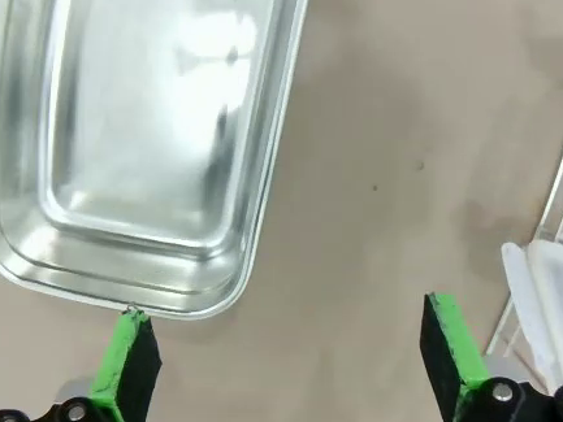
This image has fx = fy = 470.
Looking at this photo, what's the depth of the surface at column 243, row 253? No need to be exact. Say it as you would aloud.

Twenty-three centimetres

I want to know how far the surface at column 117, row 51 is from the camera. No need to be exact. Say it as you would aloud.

Twenty-two centimetres

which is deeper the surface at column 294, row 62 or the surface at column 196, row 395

The surface at column 196, row 395

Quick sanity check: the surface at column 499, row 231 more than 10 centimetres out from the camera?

Yes

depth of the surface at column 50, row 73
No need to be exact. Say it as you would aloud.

Twenty-two centimetres

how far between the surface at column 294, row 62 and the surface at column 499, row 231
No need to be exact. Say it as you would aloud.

Fifteen centimetres

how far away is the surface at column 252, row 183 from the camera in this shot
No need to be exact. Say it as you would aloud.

Twenty-three centimetres

